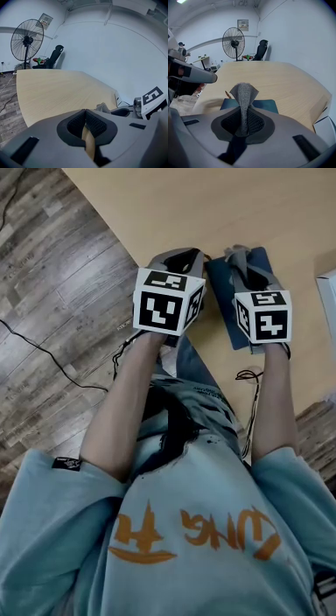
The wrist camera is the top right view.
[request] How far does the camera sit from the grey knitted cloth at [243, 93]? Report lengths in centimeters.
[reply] 9.0 centimeters
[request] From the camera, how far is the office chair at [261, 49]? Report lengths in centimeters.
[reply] 116.1 centimeters
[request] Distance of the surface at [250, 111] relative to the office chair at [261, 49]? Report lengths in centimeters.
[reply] 146.3 centimeters
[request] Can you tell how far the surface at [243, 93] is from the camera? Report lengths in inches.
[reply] 3.5 inches
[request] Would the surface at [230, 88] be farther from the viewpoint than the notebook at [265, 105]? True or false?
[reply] True
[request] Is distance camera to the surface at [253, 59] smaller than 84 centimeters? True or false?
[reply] False
